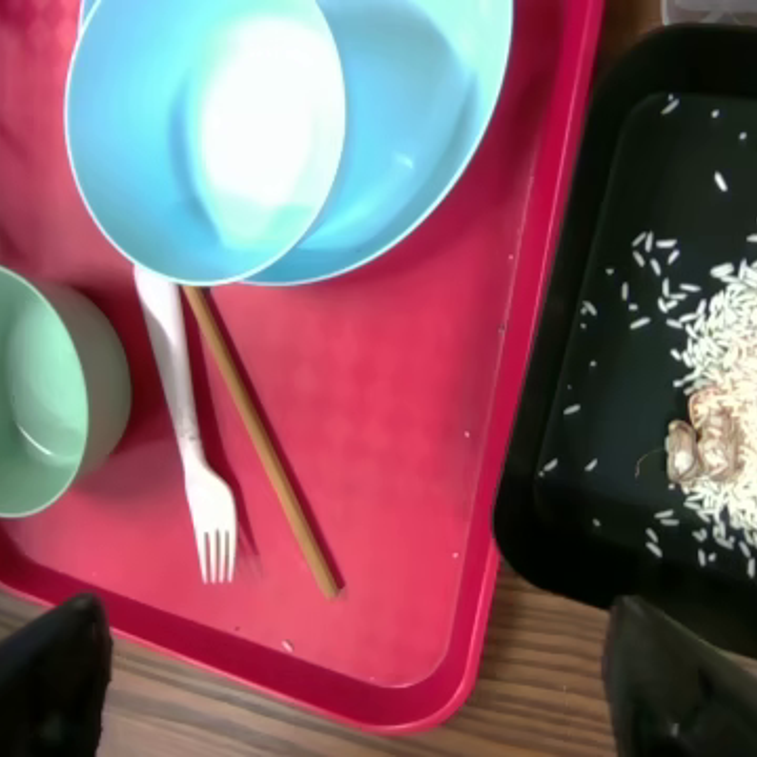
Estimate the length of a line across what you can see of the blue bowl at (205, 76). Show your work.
True size ~ 10.8 cm
Edge pixels: (68, 142), (341, 142)
Size in the image = 341 - 68 = 273 px
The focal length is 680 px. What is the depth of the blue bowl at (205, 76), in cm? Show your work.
Distance from the camera = focal length * true size / size in the image = 680 * 10.8 / 273 = 26.9 cm
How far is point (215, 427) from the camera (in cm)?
32.5
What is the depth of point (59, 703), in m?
0.08
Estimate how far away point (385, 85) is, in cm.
26.5
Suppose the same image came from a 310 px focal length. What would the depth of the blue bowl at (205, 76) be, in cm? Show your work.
Distance from the camera = focal length * true size / size in the image = 310 * 10.8 / 273 = 12.3 cm
